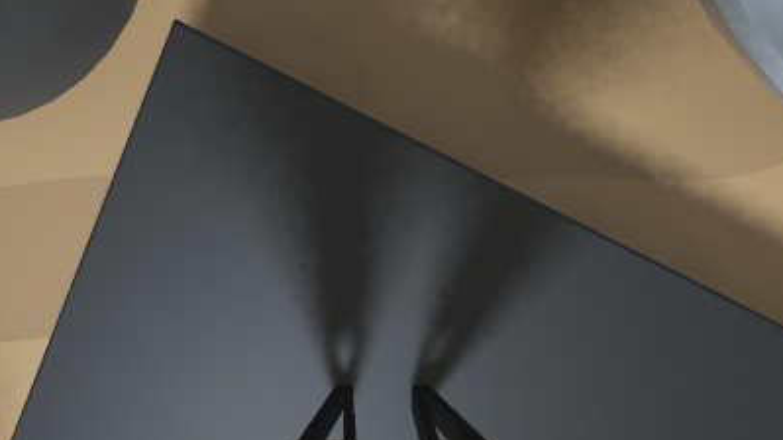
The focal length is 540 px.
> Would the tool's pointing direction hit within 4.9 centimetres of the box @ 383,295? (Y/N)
Y
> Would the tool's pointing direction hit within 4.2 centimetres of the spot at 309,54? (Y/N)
N
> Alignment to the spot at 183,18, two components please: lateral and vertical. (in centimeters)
4.3 centimetres to the left / 7.6 centimetres up
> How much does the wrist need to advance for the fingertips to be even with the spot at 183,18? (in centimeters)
3.2 centimetres
